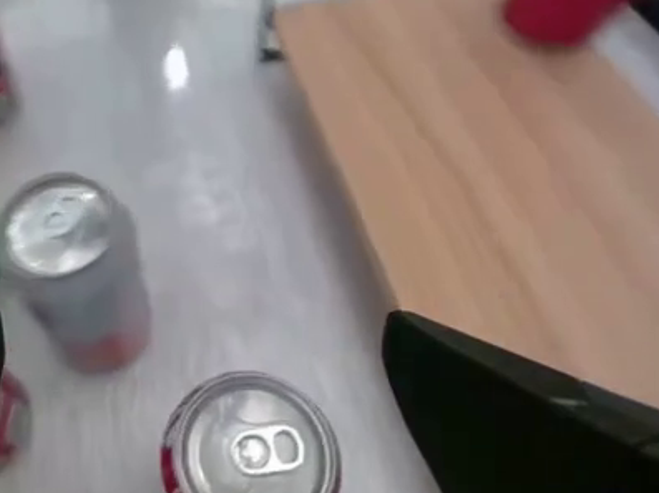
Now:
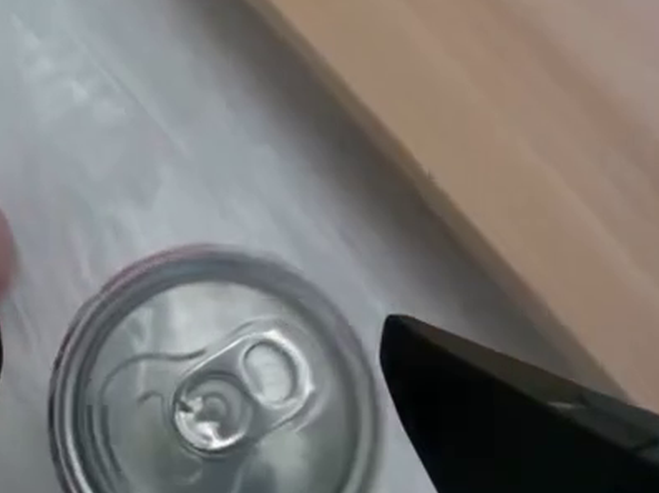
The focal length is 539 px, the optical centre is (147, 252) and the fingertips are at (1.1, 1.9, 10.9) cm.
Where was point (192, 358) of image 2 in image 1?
[251, 425]
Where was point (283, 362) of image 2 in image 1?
[292, 444]
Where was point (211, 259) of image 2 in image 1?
[277, 383]
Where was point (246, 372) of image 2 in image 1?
[273, 443]
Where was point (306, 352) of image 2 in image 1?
[305, 443]
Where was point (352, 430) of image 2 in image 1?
[317, 488]
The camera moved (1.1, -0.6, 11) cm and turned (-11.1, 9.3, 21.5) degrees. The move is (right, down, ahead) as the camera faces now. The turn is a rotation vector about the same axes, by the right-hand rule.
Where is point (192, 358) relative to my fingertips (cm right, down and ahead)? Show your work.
Same point in image 1: (251, 425)
Lens distortion: small
With the camera's turn undone = (251, 425) rotated by (11.1, -9.3, -21.5) degrees = (196, 284)
Disparity in y = 284 − 358 = -74 px
Pixels from centre = 284 − 252 = 32 px
Depth = (focal length × move down − pixels from centre × move ahead) / disparity = (539 × (-0.6) − 32 × 11) / (-74) = (-323.4 − 352) / (-74) = -675.4 / (-74) = 9.1 cm
Right of the camera = (x − centre x) × depth / focal length = (192 − 147) × 9.1 / 539 = 0.8 cm
Down from the camera = (y − centre y) × depth / focal length = (358 − 252) × 9.1 / 539 = 1.8 cm
From the fingertips = (right, down, depth) − fingertips = (0.8, 1.8, 9.1) − (1.1, 1.9, 10.9) = (-0.3, -0.1, -1.8) cm
Between the fingers? yes
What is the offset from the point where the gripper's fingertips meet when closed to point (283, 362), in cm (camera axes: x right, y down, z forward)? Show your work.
Same point in image 1: (292, 444)
Lens distortion: small
With the camera's turn undone = (292, 444) rotated by (11.1, -9.3, -21.5) degrees = (236, 285)
Disparity in y = 285 − 362 = -77 px
Pixels from centre = 285 − 252 = 33 px
Depth = (focal length × move down − pixels from centre × move ahead) / disparity = (539 × (-0.6) − 33 × 11) / (-77) = (-323.4 − 363) / (-77) = -686.4 / (-77) = 8.9 cm
Right of the camera = (x − centre x) × depth / focal length = (283 − 147) × 8.9 / 539 = 2.2 cm
Down from the camera = (y − centre y) × depth / focal length = (362 − 252) × 8.9 / 539 = 1.8 cm
From the fingertips = (right, down, depth) − fingertips = (2.2, 1.8, 8.9) − (1.1, 1.9, 10.9) = (1.1, -0.1, -2.0) cm
Between the fingers? yes
